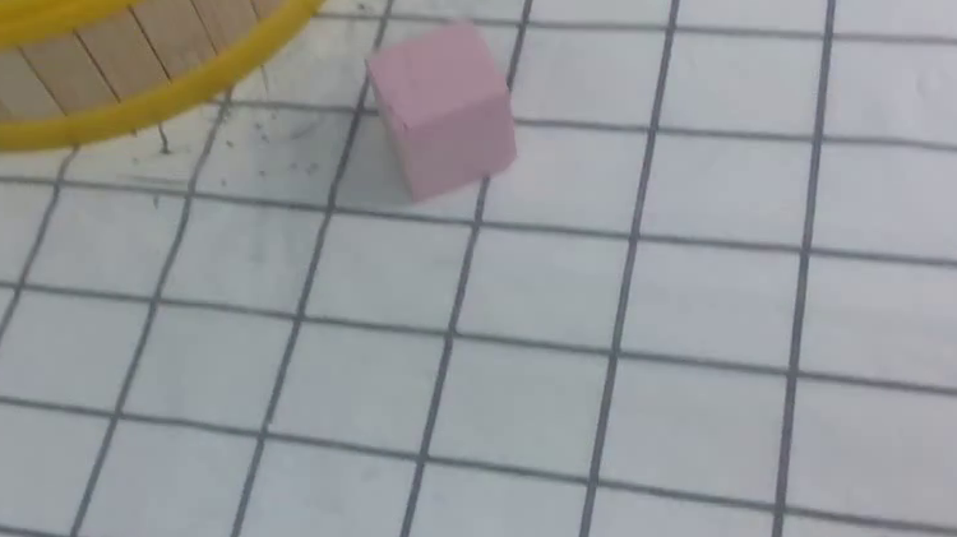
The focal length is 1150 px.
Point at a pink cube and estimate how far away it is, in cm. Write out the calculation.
Pixel: (443, 110)
Edge pixels: (421, 36), (474, 183)
Span in the image = √((474 − 421)² + (183 − 36)²) = 156 px
Physical span ≈ 4.7 cm
Depth = focal length × physical span ÷ span in the image = 1150 × 4.7 ÷ 156 = 34.6 cm
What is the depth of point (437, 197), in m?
0.365
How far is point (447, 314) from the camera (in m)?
0.345
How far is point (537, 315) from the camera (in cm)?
34.0
